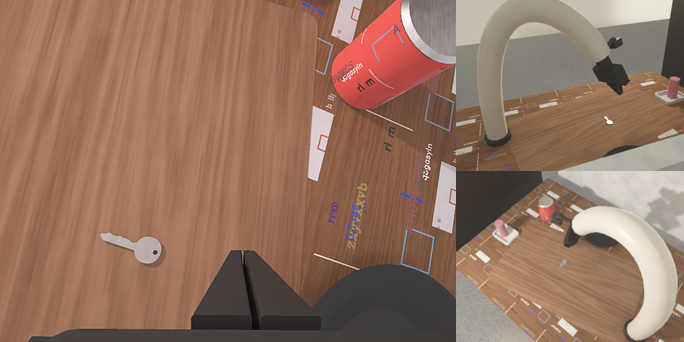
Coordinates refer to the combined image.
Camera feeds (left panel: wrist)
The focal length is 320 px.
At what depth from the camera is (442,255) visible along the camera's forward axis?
34.6 cm

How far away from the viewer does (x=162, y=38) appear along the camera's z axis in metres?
0.31

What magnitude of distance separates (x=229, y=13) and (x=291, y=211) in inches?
8.51

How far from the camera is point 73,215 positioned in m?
0.27

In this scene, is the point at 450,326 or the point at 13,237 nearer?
the point at 13,237

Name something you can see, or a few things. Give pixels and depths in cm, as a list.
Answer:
- can (396,52): 26.5 cm
- key (138,247): 27.0 cm

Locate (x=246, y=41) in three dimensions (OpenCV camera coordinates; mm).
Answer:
(19, -137, 335)

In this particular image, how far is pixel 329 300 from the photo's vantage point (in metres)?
0.29

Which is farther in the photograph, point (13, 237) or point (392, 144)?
point (392, 144)

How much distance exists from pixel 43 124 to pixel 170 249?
0.15m

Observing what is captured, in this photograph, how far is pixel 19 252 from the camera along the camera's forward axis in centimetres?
25.2

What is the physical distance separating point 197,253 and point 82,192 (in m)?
0.11

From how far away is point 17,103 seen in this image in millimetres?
271

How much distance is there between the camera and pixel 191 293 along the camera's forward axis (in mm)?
277

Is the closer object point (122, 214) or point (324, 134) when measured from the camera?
point (122, 214)

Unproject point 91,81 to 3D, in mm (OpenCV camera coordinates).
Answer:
(-125, -81, 289)

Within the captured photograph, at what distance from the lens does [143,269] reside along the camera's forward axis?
0.27 metres

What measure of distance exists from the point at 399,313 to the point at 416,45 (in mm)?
251
